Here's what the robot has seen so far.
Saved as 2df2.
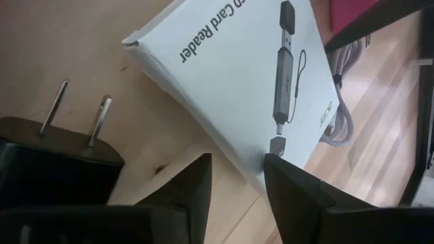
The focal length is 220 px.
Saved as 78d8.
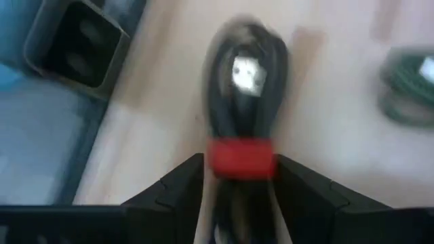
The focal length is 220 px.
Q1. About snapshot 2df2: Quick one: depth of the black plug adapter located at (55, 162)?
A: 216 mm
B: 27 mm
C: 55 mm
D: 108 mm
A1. C

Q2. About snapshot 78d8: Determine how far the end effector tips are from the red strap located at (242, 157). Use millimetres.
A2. 21 mm

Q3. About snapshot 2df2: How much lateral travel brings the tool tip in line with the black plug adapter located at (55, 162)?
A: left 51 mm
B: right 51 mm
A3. A

